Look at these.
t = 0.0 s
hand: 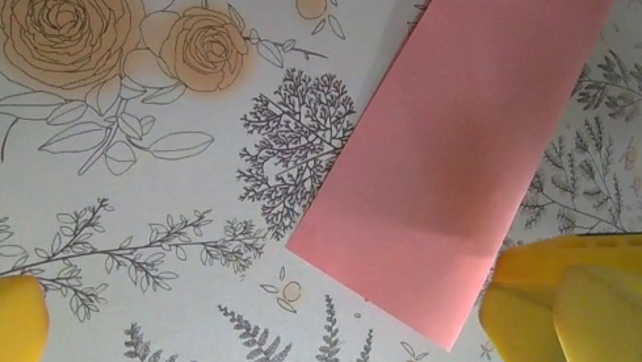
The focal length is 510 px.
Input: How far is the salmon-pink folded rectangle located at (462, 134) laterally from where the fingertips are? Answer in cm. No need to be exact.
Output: I'd say 7 cm to the right.
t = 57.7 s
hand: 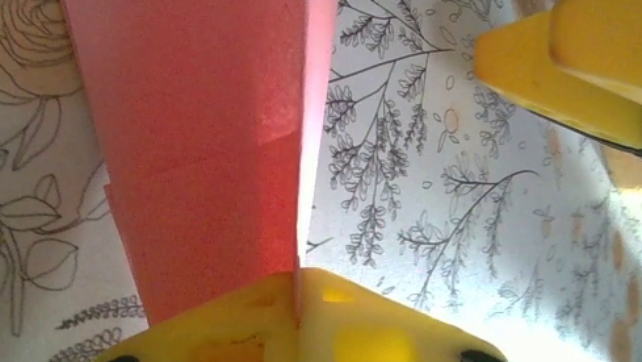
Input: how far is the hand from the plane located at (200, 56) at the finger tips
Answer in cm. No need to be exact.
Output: Something like 5 cm.
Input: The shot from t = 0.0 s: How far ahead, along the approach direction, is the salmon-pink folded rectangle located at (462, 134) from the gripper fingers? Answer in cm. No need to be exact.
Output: Approx. 13 cm.
